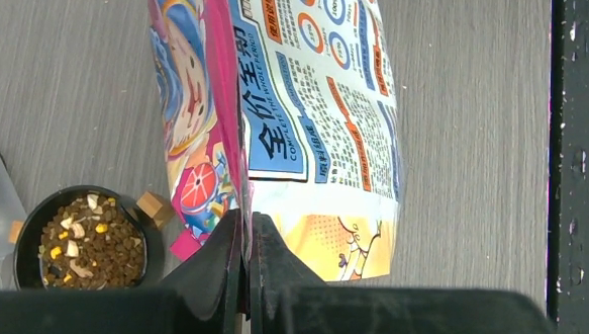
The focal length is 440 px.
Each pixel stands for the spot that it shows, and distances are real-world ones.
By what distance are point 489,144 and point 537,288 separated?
0.130 metres

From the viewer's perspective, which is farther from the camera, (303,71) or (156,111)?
(156,111)

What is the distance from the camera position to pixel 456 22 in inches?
17.30

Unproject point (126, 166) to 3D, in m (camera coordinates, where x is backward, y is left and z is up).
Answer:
(-0.433, 0.172, 0.001)

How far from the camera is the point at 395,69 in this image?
17.09 inches

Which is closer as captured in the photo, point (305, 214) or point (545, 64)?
point (305, 214)

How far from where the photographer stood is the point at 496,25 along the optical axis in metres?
0.437

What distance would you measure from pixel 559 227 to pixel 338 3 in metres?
0.281

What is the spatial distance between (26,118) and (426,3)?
437 millimetres

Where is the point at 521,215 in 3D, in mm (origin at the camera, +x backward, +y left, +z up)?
(-402, -198, -42)

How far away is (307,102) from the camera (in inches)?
8.30

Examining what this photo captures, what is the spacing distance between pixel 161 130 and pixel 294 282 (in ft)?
1.254

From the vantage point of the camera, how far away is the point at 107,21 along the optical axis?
1.528ft

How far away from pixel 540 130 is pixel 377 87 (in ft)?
0.688

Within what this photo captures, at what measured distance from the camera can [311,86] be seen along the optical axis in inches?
8.74

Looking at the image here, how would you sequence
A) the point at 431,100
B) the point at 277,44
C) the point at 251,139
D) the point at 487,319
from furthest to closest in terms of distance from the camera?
the point at 431,100, the point at 277,44, the point at 251,139, the point at 487,319

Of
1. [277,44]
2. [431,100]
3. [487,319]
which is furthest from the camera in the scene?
[431,100]

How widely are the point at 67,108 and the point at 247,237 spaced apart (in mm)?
415

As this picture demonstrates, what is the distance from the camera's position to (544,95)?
42.1 centimetres

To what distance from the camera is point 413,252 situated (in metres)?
0.401

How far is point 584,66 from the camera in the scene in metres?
0.422

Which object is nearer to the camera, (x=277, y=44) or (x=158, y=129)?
(x=277, y=44)

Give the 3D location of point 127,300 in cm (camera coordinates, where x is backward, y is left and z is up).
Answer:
(-3.2, 1.3, -1.0)
